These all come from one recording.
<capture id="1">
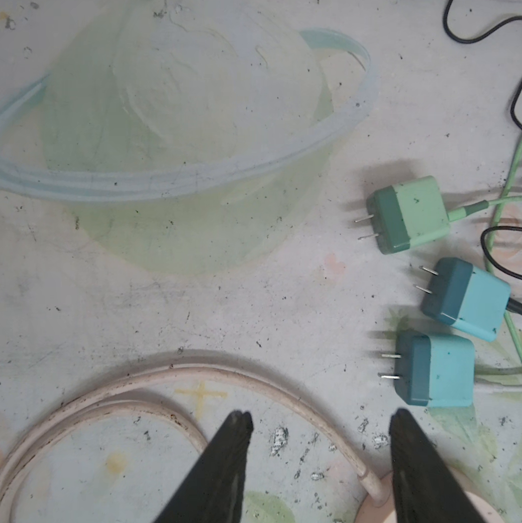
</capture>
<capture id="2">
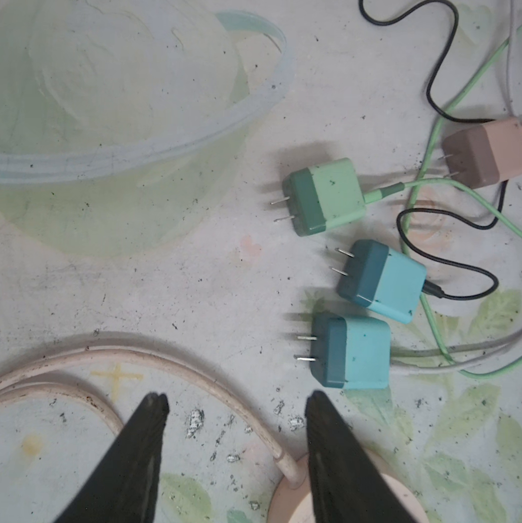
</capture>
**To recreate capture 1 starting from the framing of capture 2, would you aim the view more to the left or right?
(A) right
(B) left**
B

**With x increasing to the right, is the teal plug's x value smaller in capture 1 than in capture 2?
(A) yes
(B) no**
B

